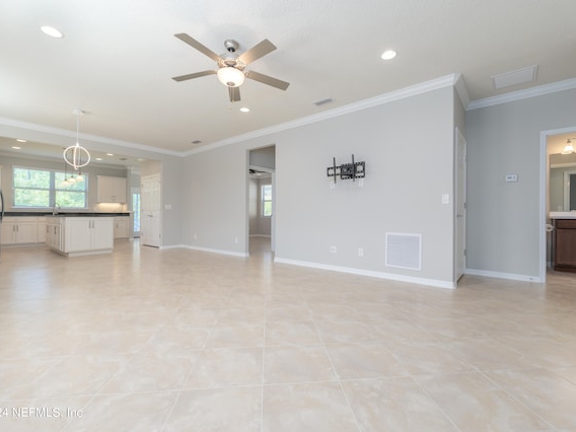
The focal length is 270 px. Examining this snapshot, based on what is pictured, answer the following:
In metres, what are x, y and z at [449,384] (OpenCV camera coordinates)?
(0.89, 0.93, 1.49)

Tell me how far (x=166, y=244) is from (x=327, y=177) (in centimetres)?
504

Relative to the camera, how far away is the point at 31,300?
2.99m

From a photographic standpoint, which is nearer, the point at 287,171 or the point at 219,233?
the point at 287,171

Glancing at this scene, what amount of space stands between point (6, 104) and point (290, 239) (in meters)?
5.13

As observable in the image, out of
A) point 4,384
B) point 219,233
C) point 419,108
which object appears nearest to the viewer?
point 4,384

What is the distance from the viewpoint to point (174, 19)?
2.49m

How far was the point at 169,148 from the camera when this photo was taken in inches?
289

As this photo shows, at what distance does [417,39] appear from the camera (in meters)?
2.68

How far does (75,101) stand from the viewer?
14.3 feet

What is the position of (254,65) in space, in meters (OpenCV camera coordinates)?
(-0.39, -1.76, 3.23)

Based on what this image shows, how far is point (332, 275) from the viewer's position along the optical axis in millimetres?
4215

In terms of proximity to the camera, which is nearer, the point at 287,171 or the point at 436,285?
the point at 436,285

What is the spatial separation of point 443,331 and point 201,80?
3876 mm

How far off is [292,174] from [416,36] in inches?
117

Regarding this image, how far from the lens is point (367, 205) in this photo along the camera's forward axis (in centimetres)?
420

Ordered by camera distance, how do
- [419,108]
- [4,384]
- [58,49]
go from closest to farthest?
[4,384]
[58,49]
[419,108]

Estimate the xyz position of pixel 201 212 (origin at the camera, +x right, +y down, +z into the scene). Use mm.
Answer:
(-2256, -92, 7252)

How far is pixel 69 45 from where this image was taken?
2893 millimetres

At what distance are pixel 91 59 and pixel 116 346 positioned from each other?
309cm

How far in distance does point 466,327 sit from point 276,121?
171 inches

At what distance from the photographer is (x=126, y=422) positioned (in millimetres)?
1251

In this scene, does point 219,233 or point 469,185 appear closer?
point 469,185
